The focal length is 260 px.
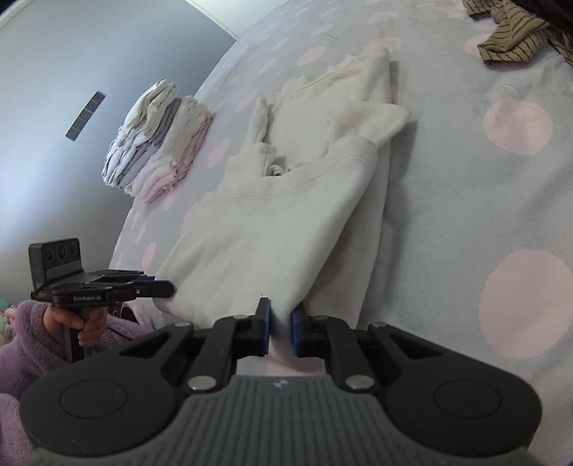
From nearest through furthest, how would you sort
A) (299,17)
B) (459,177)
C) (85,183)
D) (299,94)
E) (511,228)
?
1. (511,228)
2. (459,177)
3. (299,94)
4. (299,17)
5. (85,183)

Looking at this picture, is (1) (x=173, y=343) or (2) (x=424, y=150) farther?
(2) (x=424, y=150)

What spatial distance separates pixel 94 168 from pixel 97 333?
1780mm

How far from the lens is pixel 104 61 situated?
1413mm

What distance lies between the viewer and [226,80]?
2.687 feet

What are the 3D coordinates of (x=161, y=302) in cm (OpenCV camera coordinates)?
(-13.8, 6.9, 27.9)

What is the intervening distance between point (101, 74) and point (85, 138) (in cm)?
56.9

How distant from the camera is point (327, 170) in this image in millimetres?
176

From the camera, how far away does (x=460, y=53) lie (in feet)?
0.68

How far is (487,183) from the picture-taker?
155 millimetres

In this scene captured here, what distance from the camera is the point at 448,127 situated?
0.19m

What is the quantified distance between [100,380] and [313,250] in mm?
113

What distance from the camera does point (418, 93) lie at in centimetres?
23.4

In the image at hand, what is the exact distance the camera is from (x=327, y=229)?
140mm

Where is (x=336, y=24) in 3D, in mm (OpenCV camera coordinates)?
(129, -511, 464)

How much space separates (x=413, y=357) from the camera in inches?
2.97

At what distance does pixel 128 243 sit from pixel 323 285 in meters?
0.81

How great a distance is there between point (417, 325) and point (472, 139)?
16.1 centimetres

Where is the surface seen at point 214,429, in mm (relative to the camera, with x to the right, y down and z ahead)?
(-13, 36, 40)

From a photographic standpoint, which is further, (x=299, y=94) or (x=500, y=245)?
(x=299, y=94)

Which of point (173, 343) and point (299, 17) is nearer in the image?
point (173, 343)

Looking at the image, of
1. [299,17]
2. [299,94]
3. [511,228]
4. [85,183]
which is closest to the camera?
[511,228]

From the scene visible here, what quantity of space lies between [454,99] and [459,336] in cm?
22.1
